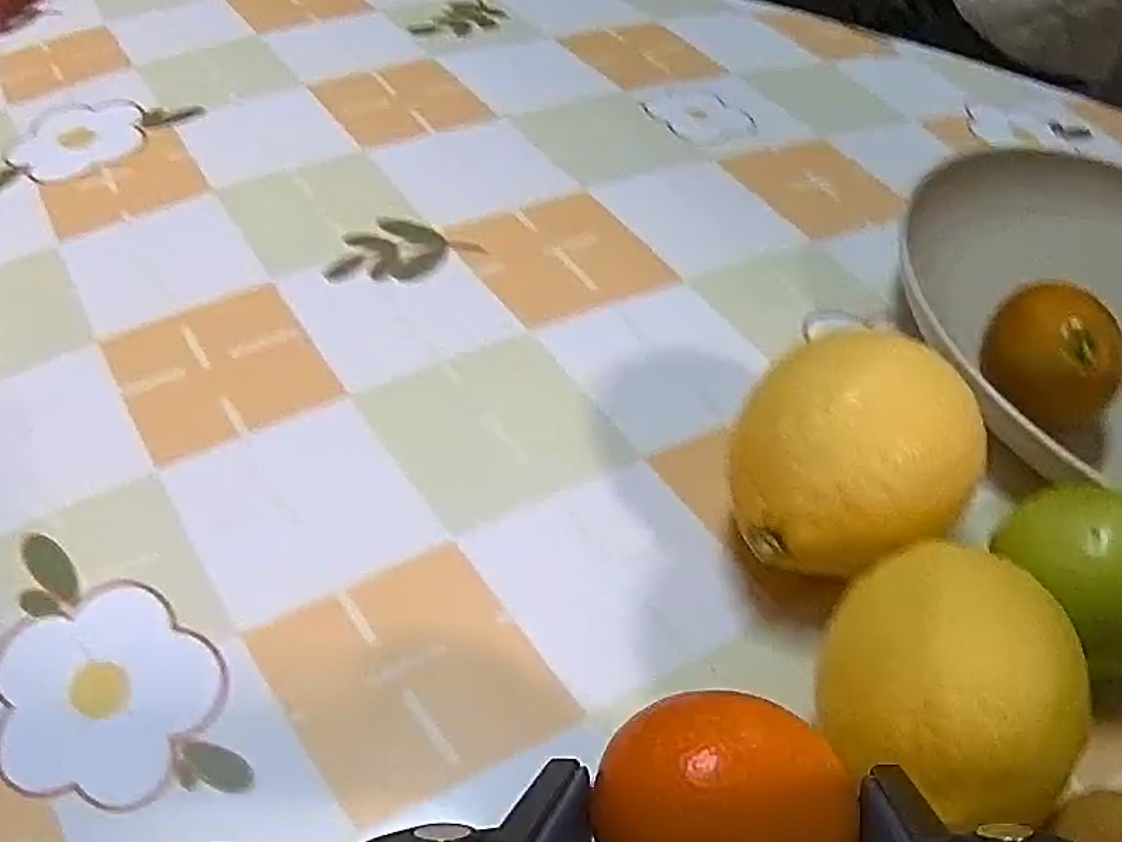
> If a grayscale depth render shows close things white and distant things black, which would be whiter, the lemon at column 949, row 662 or the small orange fruit at column 1050, row 356?
A) the lemon
B) the small orange fruit
A
> Suppose the photo is turned upside down. Does the lemon end up nearer the top than the small orange fruit at column 1050, row 356?
A) no
B) yes
B
> Turning the picture 90 degrees clockwise into portrait, which half would hold the lemon, the bottom or top?
A) top
B) bottom
B
> To look directly at the lemon, should a person facing the camera head-on turn right or left?
A) left
B) right
A
> Would the small orange fruit at column 1050, row 356 take up less of the picture if it were relocated to the lemon's position?
A) no
B) yes
A
